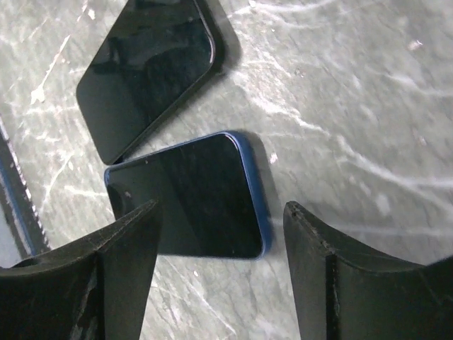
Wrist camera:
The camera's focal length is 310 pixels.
Along the tool axis, the phone at (x=199, y=175) sits beyond the tool tip by 2.9 centimetres.
Compared with the jaws, the phone at (x=199, y=175) is off to the left.
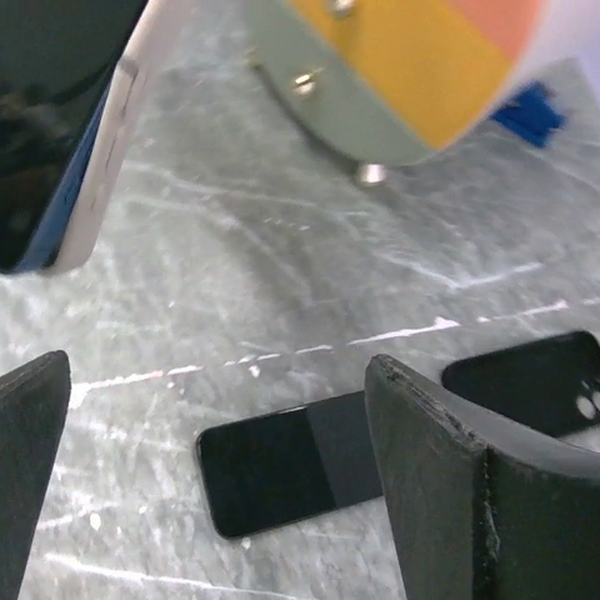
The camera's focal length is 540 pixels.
Along the tool axis, the phone at (x=20, y=75) sits beyond the tool tip by 3.6 centimetres.
Compared with the jaws, the phone at (x=20, y=75) is off to the left.
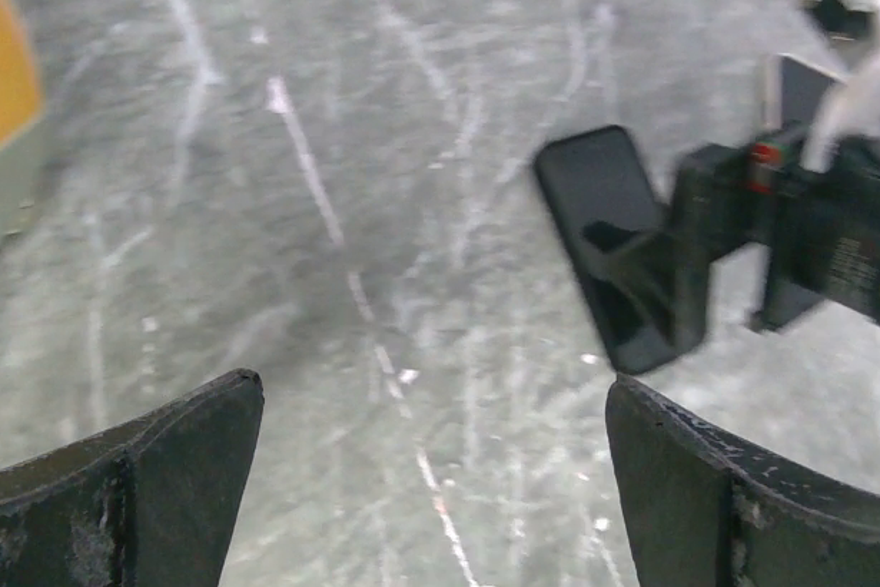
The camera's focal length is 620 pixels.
Along the tool axis, the phone at (x=590, y=173) sits beyond the tool tip by 22.6 centimetres.
Compared with the jaws, the phone at (x=590, y=173) is off to the right.
